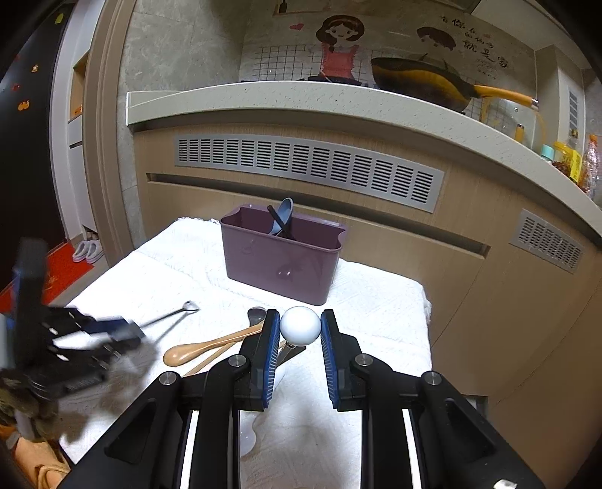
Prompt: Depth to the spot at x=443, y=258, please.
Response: roughly 39.6 cm

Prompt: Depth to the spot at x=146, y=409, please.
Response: roughly 4.8 cm

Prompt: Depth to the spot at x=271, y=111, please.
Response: roughly 37.0 cm

